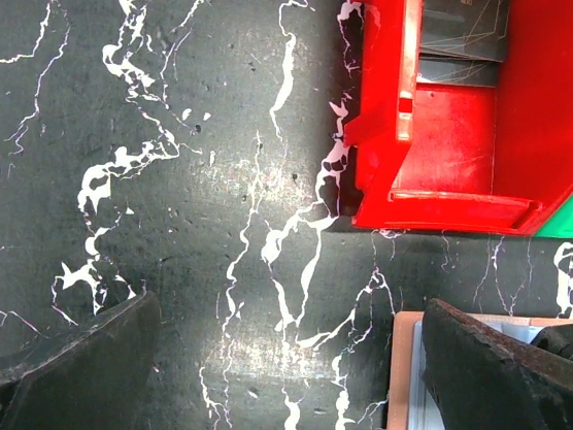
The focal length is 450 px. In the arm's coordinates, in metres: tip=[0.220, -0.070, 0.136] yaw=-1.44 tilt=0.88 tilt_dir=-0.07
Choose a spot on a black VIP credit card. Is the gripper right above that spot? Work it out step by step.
Black VIP credit card: pixel (462, 23)
Where the gripper would land: (241, 276)
Gap right in the picture ≈ 0.135 m
Gap up in the picture ≈ 0.160 m
Picture right, in the arm's axes = (cos(yaw), sin(yaw)) = (cos(-1.44), sin(-1.44)) = (0.130, -0.991)
Picture up, in the arm's axes = (-sin(yaw), cos(yaw)) = (0.991, 0.130)
Move = gap right × picture right + gap up × picture up = 0.135 × (0.130, -0.991) + 0.160 × (0.991, 0.130) = (0.176, -0.113) m
Target = tip + move = (0.220, -0.070) + (0.176, -0.113) = (0.396, -0.183) m
Length of the move = √(0.176² + (-0.113)²) = 0.209 m
Lined up (within 0.02 m)? 0.209 ≥ 0.02, so no
